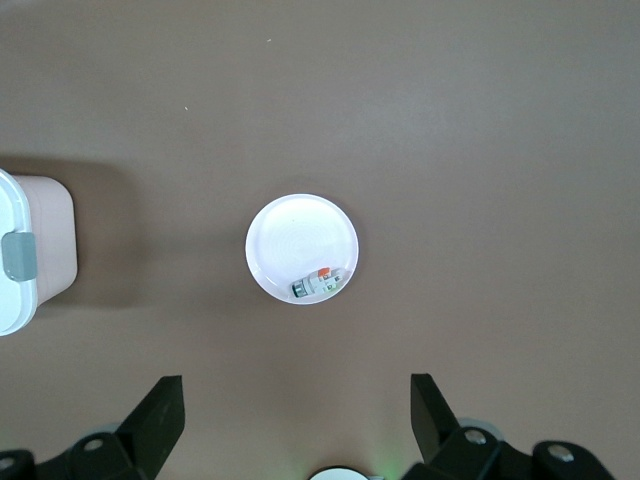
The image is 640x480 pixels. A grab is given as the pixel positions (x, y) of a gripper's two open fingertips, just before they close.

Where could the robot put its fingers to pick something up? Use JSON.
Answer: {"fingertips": [[307, 266], [337, 297]]}

